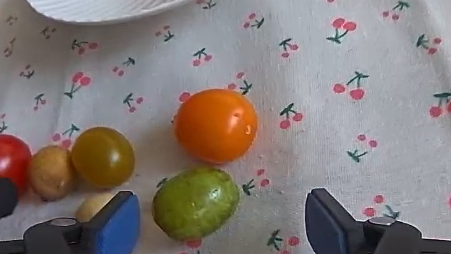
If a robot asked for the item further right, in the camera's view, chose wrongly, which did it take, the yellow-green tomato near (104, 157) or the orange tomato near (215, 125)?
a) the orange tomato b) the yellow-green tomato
b
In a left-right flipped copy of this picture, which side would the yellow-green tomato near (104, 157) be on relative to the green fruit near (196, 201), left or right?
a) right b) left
a
